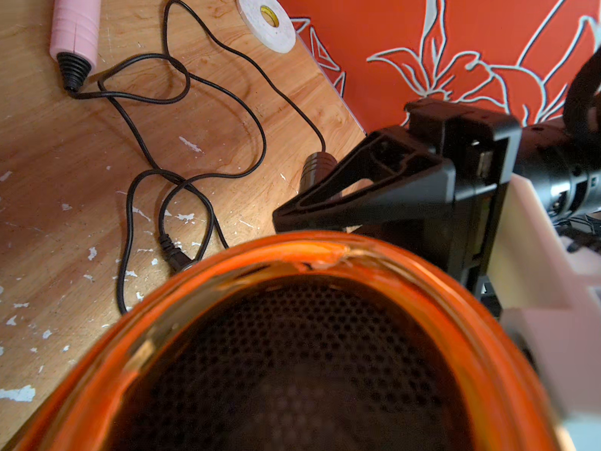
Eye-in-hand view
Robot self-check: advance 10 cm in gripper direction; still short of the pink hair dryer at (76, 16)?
Yes.

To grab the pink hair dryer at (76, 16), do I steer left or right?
left

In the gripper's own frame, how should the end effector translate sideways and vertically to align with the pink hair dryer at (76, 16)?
Left: 23.0 cm / up: 14.2 cm.

